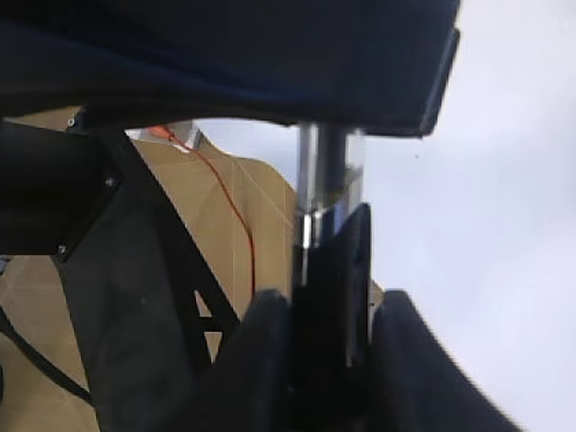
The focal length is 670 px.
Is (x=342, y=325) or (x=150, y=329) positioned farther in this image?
(x=150, y=329)

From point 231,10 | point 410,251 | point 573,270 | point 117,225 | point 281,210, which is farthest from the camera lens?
point 281,210

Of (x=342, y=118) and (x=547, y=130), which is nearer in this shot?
(x=342, y=118)

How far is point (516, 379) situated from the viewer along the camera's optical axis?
355 mm

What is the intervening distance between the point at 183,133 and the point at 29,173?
1210 mm

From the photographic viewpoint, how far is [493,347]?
363 millimetres

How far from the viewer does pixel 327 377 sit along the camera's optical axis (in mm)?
105

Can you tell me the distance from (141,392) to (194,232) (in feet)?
3.641

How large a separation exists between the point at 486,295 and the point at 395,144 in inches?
4.11

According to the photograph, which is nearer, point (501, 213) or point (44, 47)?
point (44, 47)

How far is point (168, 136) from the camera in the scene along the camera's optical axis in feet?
5.505

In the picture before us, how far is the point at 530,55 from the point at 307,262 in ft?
0.979

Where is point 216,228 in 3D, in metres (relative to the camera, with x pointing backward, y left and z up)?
(-1.616, 0.170, -0.028)

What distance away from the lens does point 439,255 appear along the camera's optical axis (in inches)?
15.16

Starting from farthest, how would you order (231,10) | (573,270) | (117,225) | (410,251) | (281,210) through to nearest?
1. (281,210)
2. (117,225)
3. (410,251)
4. (573,270)
5. (231,10)

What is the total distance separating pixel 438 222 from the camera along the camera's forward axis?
386 millimetres

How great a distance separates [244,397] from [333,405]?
0.025 metres

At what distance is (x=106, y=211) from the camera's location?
538mm

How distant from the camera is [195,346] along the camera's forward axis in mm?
551

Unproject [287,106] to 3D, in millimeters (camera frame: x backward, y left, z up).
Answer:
(-94, 0, 15)

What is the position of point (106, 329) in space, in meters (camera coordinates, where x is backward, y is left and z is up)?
(-0.567, 0.146, -0.091)

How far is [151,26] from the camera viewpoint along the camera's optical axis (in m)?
0.089

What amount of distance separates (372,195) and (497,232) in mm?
84
